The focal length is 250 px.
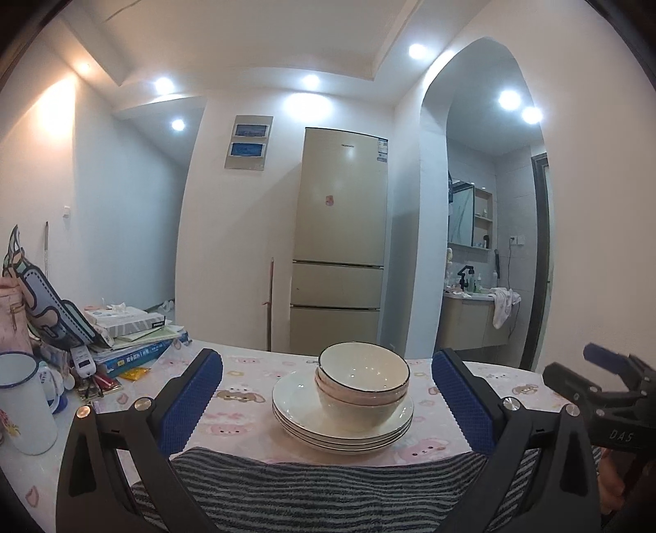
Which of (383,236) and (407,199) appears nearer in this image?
(383,236)

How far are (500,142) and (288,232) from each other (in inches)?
88.86

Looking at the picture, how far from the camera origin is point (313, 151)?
1.34m

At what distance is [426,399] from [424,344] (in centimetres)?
131.6

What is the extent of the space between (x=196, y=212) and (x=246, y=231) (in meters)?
0.45

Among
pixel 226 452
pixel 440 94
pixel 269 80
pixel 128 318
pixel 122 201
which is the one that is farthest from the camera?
pixel 122 201

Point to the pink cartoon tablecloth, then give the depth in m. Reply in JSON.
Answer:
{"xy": [246, 393], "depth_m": 0.394}

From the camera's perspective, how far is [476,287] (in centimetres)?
207.4

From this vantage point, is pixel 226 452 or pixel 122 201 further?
pixel 122 201

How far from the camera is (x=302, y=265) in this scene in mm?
1381

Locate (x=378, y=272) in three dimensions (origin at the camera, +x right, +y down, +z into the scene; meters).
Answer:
(0.294, -0.024, 1.449)

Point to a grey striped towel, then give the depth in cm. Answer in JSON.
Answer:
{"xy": [320, 488], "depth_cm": 15.9}

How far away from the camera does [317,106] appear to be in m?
1.82

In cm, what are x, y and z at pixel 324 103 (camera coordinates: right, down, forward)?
(-3.1, -151.0, 182.4)

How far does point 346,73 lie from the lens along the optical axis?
1.52m

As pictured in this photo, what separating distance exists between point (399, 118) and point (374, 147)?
804 millimetres

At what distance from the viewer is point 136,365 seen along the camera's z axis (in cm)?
37.5

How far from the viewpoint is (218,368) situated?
106 millimetres

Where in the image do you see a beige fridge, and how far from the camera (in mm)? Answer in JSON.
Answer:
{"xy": [340, 242], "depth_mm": 1405}

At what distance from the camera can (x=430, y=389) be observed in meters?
0.46

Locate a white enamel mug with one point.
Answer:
(23, 404)
